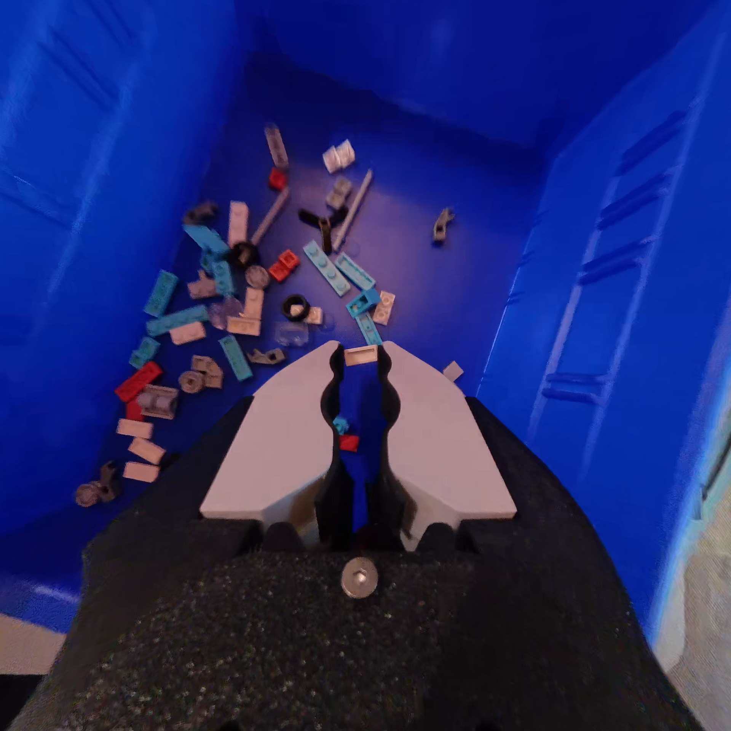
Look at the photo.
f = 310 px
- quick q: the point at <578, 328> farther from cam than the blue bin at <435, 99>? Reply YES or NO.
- NO
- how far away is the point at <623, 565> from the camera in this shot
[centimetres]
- I'd say 7.7 centimetres.
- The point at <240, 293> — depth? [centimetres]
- Close to 16.5 centimetres.
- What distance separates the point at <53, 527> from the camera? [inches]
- About 5.4 inches.
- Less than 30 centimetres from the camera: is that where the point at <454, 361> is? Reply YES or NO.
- YES
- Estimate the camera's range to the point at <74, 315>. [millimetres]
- Estimated at 124 millimetres.
